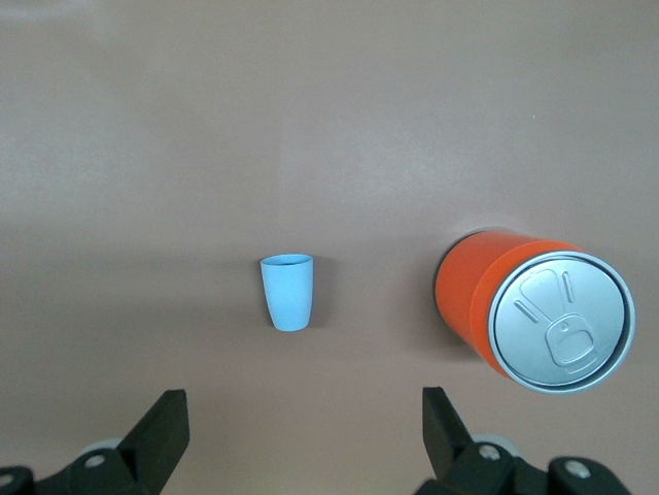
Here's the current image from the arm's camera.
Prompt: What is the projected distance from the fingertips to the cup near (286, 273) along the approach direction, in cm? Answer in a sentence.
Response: Looking down the gripper's axis, the fingertips are behind the cup near (286, 273) by 42.1 centimeters.

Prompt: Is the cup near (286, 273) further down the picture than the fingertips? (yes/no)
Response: No.

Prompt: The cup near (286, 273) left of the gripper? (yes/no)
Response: yes

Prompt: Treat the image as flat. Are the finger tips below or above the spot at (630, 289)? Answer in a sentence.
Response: The finger tips appear below the spot at (630, 289) in the image.

